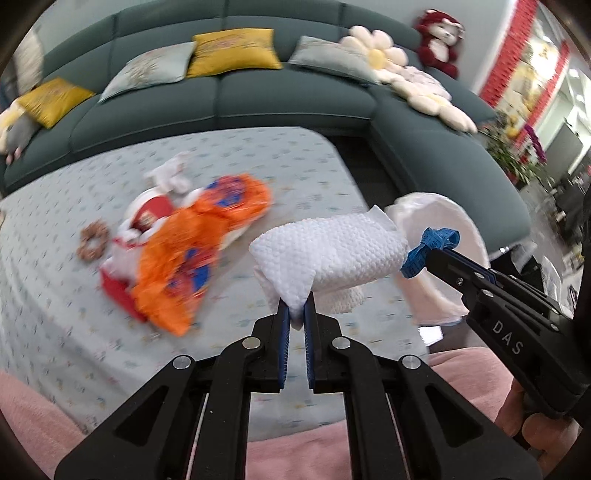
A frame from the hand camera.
The camera is separated from the orange plastic bag at pixel (199,243) by 25.8 centimeters.
The picture puts the crumpled white tissue at pixel (171,173) at a depth of 32.2 centimeters.
From the lens, the surface at (155,76) is about 63.2 centimeters away.
From the lens, the surface at (488,191) is about 61.2 centimeters away.
As the crow flies, the crumpled white tissue at pixel (171,173) to the surface at (389,150) is 81.1 centimeters.
Comparing how far the red paper cup at pixel (151,214) and the folded white paper towel at pixel (328,254) are from the camera, the nearer is the folded white paper towel.
